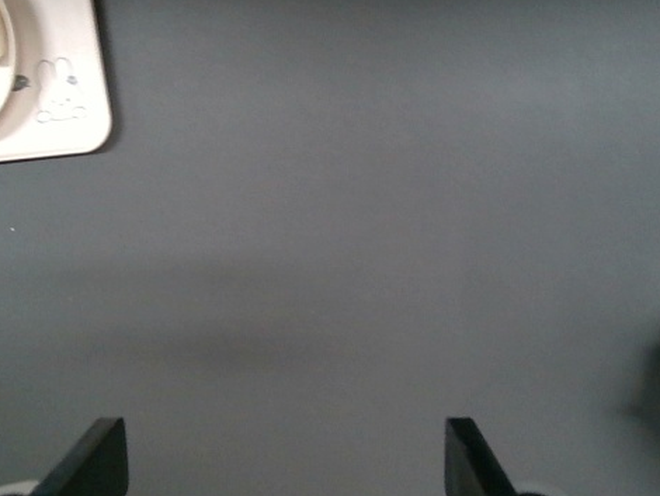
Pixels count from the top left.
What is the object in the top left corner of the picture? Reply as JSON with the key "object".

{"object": "tray"}

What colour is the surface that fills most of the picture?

Dark grey

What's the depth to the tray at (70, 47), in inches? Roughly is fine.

around 21 in

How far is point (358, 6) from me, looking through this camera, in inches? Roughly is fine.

around 20 in

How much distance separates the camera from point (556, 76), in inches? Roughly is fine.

around 20 in

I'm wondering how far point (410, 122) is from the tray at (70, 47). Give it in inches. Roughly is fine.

around 14 in

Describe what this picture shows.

A mostly bare grey surface seen from above, with the corner of a pale tray with a rabbit drawing at the top left and two dark gripper fingers at the bottom edge.

